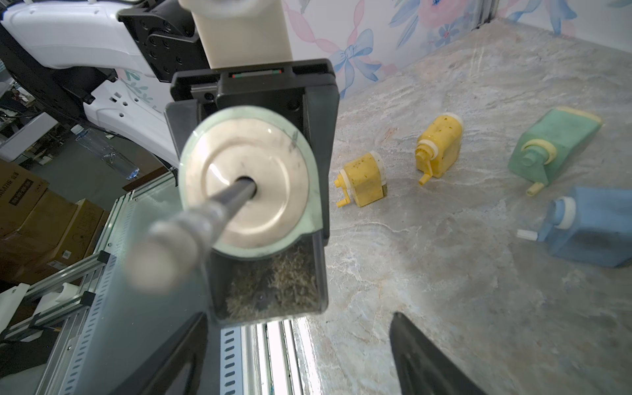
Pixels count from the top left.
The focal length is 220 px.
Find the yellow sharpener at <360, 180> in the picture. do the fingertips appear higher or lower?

lower

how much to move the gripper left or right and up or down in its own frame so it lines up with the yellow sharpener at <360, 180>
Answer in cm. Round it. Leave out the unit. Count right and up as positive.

10, -5

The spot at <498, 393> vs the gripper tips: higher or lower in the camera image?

lower

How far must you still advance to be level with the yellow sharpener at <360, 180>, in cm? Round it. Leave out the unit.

29

